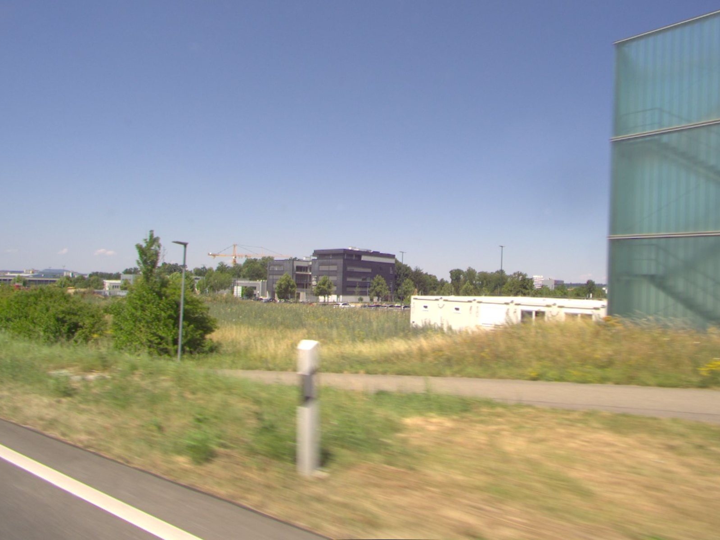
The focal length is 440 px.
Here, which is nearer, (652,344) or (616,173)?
(652,344)

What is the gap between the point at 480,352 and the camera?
14120 mm

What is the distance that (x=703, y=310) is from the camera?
1356 cm

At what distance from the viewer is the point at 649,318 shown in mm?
14432

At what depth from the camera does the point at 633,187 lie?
15.1 meters

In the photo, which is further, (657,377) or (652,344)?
(652,344)

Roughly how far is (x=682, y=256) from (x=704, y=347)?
3.92m

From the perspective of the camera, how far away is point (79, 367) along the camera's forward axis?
26.9 ft

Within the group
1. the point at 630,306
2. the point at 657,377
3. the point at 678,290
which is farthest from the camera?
the point at 630,306

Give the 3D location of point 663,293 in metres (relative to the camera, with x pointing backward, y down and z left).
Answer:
(-14.34, 0.77, -10.22)

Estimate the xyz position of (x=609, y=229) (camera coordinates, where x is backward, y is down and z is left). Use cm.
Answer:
(-1553, -140, -902)

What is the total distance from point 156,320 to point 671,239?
21014 mm

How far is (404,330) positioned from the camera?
30.8 meters

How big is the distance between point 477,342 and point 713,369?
740cm

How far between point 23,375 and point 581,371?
11881 millimetres

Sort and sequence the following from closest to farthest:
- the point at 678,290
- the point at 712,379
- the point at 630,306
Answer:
the point at 712,379 < the point at 678,290 < the point at 630,306

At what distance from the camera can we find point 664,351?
1198 cm

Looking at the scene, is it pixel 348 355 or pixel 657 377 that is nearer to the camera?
pixel 657 377

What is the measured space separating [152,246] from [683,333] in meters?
21.9

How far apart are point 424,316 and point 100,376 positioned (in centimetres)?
3046

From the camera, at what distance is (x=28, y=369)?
7566 mm

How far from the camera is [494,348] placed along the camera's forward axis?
568 inches

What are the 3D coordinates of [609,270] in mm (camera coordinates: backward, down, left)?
(-15567, 32, -9055)
